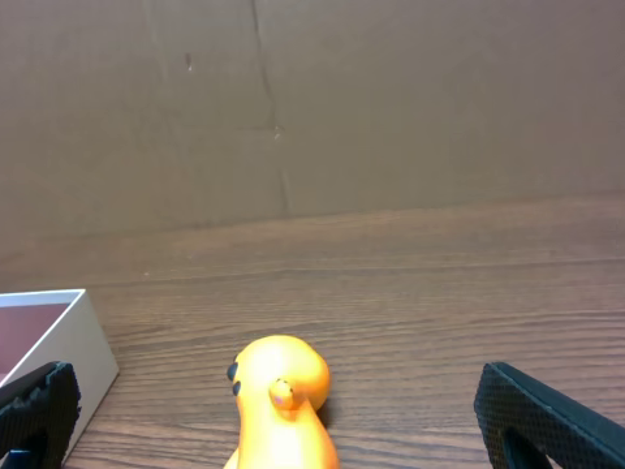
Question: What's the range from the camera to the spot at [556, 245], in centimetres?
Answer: 48.9 centimetres

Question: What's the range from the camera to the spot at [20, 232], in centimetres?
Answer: 67.9 centimetres

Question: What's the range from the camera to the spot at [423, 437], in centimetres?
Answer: 29.1 centimetres

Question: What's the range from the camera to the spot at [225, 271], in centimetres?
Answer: 52.0 centimetres

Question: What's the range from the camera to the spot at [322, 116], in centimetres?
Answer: 57.1 centimetres

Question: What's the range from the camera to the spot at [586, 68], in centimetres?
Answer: 52.9 centimetres

